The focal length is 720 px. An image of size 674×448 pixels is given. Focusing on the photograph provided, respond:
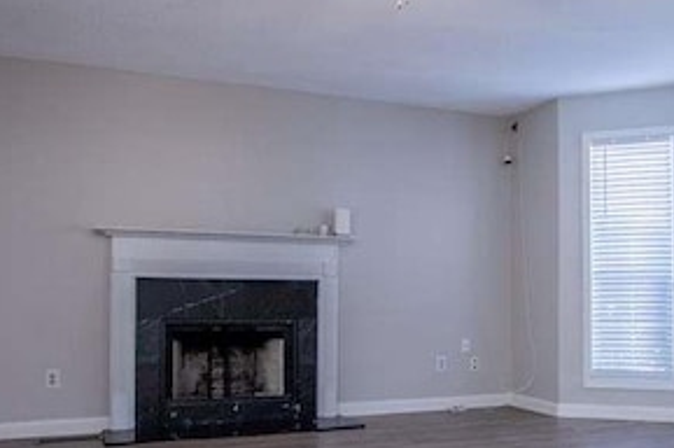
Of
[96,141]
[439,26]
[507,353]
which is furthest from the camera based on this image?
[507,353]

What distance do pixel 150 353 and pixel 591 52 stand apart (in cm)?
356

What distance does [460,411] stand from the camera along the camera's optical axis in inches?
225

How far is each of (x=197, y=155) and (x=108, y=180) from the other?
0.64 meters

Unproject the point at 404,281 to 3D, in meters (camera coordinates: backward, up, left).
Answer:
(-5.84, -0.48, -0.57)

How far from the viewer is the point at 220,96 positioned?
5.49 meters

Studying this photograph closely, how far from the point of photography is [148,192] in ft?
17.3

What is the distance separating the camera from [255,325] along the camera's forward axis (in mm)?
5256

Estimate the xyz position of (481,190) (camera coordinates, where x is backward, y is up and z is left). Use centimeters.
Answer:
(-618, 28, -126)

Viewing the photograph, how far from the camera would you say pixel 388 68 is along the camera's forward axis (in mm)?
5071

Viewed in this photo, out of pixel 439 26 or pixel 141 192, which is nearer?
pixel 439 26

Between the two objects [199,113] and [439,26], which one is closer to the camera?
[439,26]

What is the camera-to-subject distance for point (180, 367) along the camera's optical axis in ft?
16.8

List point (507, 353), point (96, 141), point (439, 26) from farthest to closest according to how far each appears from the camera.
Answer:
point (507, 353)
point (96, 141)
point (439, 26)

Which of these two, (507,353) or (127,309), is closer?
(127,309)

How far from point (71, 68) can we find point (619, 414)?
4.71 m

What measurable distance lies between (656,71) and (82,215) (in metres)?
4.12

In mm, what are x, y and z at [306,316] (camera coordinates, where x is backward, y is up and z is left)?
(-5361, -703, 217)

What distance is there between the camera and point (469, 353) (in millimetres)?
5977

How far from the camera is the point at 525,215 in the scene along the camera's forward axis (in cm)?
607

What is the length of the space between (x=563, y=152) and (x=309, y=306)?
2361 millimetres

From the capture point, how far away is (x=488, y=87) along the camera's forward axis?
5473 mm

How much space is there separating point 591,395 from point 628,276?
0.97 metres
